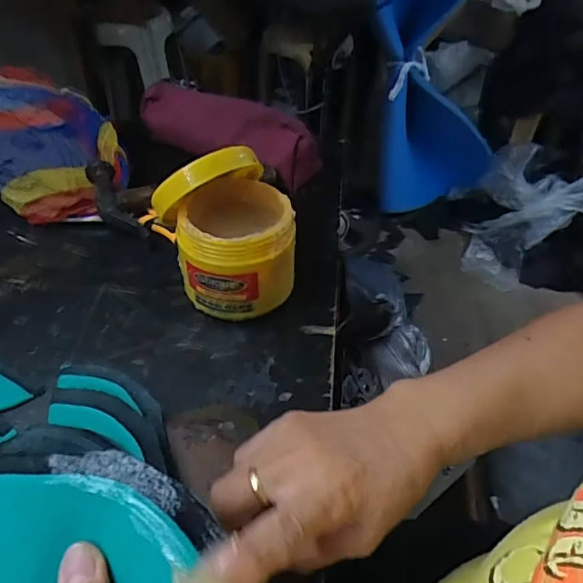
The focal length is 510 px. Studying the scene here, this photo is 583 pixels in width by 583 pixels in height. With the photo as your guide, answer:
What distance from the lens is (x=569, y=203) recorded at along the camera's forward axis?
148.8 centimetres

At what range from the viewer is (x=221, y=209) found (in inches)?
16.98

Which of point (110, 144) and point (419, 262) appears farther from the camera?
point (419, 262)

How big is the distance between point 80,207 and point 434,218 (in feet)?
4.564

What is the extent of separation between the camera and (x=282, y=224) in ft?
1.280

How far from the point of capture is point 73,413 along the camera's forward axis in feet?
1.097

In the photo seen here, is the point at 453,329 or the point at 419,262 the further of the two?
the point at 419,262

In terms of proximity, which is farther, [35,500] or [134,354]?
[134,354]

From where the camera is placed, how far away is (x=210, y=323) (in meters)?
0.428

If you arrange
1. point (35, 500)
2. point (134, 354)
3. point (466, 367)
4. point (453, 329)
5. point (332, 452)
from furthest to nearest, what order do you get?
point (453, 329), point (134, 354), point (466, 367), point (332, 452), point (35, 500)

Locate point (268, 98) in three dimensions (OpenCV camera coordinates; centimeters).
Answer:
(-10.1, -85.2, 224.1)

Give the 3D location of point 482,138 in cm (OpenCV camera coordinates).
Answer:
(69.4, -55.6, 184.7)

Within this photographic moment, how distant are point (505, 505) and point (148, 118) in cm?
61.5

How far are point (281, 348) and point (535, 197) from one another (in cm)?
138.0

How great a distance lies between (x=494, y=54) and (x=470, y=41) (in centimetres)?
30.5

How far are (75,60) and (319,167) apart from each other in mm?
1276

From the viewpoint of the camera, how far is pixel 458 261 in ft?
5.239

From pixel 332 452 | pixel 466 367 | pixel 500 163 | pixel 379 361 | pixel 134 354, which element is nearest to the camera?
pixel 332 452

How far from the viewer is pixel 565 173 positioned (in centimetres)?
148.9

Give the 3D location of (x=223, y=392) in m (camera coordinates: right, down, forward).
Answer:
(-0.052, 0.077, 0.387)

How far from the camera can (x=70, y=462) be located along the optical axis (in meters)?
0.223

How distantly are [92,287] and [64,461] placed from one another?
0.836ft

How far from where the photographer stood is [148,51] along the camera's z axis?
172.4 cm
